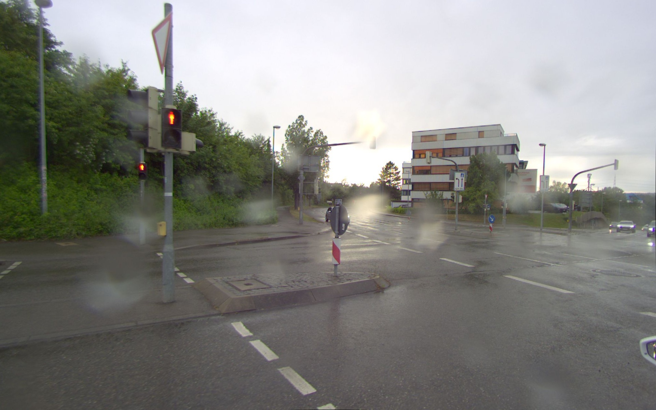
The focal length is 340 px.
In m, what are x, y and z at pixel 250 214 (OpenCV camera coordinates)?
(-5.18, 0.42, 21.87)

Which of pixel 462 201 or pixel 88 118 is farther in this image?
pixel 462 201

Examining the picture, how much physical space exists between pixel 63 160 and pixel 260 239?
1009 cm

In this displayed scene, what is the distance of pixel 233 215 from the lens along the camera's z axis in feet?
65.8

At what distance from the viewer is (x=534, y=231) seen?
32.4 m

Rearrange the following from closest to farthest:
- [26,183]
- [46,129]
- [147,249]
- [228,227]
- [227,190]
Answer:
[147,249]
[26,183]
[46,129]
[228,227]
[227,190]

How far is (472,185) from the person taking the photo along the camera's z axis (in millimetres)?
53738

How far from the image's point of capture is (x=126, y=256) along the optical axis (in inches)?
362

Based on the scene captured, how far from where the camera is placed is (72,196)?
45.0ft

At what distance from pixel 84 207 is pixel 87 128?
4.58 metres

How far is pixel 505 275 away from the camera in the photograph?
803 cm

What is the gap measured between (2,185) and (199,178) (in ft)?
34.6

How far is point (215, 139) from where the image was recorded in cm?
2435

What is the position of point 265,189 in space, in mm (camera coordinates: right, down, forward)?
(-8844, -2351, 45600)

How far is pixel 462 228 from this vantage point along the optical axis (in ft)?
82.8

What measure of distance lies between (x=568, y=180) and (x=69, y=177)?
40036 millimetres

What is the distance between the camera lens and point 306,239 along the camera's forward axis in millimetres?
6576

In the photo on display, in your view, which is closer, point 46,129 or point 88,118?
point 46,129

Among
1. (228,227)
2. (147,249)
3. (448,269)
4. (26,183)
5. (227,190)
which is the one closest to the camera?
(448,269)

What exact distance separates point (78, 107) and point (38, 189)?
4.10m

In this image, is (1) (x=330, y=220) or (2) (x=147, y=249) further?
(2) (x=147, y=249)

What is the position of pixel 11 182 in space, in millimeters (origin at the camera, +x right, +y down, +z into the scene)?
(-12409, -921, 13087)

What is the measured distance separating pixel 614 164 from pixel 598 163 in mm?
1109
